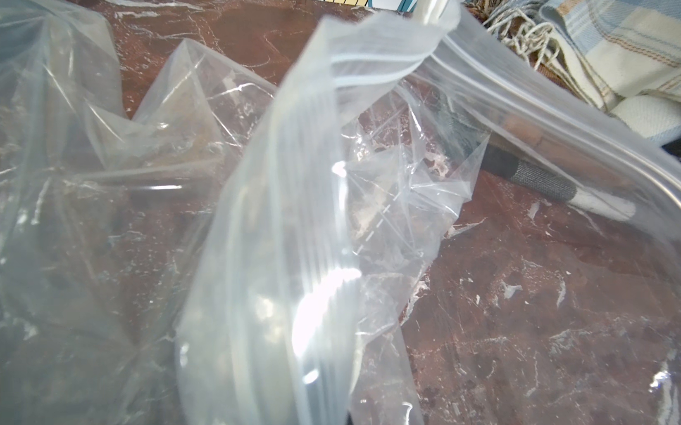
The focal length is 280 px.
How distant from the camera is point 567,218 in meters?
0.337

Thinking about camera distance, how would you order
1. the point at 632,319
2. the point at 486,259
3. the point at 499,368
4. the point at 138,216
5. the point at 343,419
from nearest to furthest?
the point at 343,419, the point at 138,216, the point at 499,368, the point at 486,259, the point at 632,319

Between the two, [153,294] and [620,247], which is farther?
[620,247]

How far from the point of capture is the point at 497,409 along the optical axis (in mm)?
200

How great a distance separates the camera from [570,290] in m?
0.283

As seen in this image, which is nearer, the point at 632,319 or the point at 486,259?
the point at 486,259

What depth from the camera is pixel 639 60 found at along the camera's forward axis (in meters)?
0.336

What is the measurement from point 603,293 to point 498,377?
17.2 centimetres

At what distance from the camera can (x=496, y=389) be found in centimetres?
20.7

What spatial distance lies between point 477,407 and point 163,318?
0.686 feet

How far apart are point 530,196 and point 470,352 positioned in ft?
0.661

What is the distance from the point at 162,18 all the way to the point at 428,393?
381 millimetres

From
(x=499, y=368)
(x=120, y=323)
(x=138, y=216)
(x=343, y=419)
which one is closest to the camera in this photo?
(x=343, y=419)

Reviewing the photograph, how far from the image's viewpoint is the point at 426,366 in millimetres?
195

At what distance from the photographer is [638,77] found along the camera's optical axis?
33.2 cm

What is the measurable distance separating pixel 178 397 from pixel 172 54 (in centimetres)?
25.7

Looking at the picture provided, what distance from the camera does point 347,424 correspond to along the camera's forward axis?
0.229 feet

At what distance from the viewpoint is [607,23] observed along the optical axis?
1.151 feet

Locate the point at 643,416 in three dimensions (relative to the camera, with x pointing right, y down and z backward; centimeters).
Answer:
(24.2, 15.4, -24.3)

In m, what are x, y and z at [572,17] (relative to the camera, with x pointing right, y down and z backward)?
(0.261, -0.208, -0.340)

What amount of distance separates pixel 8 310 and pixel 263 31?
308 millimetres

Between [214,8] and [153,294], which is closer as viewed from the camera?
[153,294]

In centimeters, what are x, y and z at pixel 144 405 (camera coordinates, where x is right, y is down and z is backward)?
(-9.9, 9.1, -13.1)
